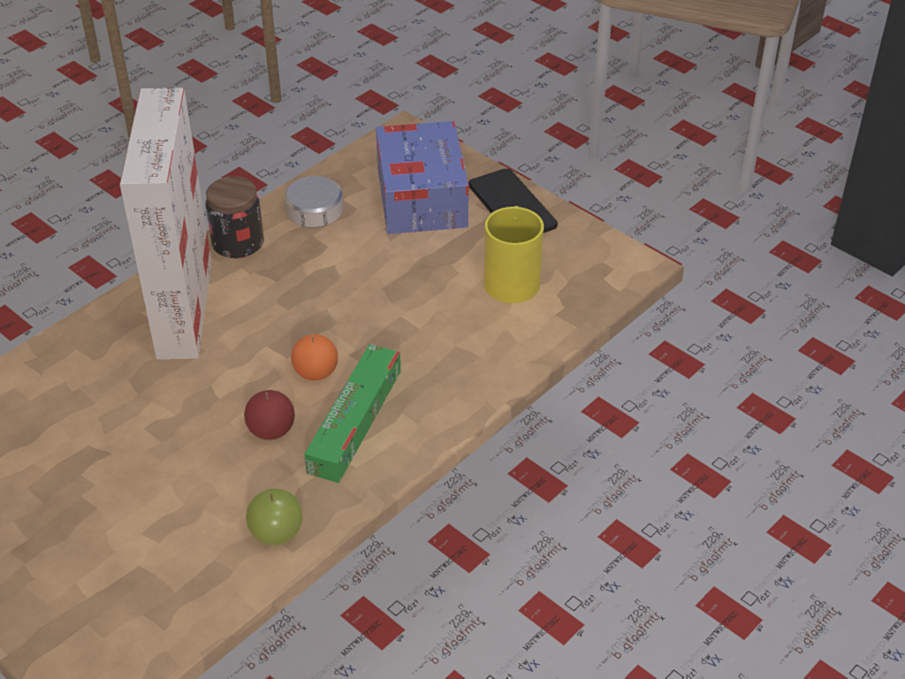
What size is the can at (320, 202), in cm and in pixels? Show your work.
Physical size ≈ 8.3 cm
Opposite edges: (285, 202), (342, 202)
Apparent size = 342 - 285 = 57 px
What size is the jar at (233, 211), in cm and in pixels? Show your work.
Physical size ≈ 11.4 cm
Opposite edges: (228, 177), (240, 258)
Apparent size = √((240 - 228)² + (258 - 177)²) = 82 px
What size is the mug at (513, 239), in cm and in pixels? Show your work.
Physical size ≈ 13.2 cm
Opposite edges: (510, 302), (515, 206)
Apparent size = √((515 - 510)² + (302 - 206)²) = 96 px
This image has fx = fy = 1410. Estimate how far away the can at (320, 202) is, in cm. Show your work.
Depth = focal length · physical size / apparent size = 1410 · 8.3 / 57 = 205.3 cm
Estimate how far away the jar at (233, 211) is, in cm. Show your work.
Depth = focal length · physical size / apparent size = 1410 · 11.4 / 82 = 196.0 cm
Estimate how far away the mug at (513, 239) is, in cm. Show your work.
Depth = focal length · physical size / apparent size = 1410 · 13.2 / 96 = 193.9 cm
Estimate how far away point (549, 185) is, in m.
3.414
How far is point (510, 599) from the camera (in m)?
2.554
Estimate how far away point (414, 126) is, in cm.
209.5
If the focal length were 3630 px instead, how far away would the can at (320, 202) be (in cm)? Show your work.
Depth = focal length · physical size / apparent size = 3630 · 8.3 / 57 = 528.6 cm
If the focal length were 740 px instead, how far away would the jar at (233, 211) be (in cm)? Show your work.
Depth = focal length · physical size / apparent size = 740 · 11.4 / 82 = 102.9 cm
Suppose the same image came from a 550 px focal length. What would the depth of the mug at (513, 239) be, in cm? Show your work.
Depth = focal length · physical size / apparent size = 550 · 13.2 / 96 = 75.6 cm
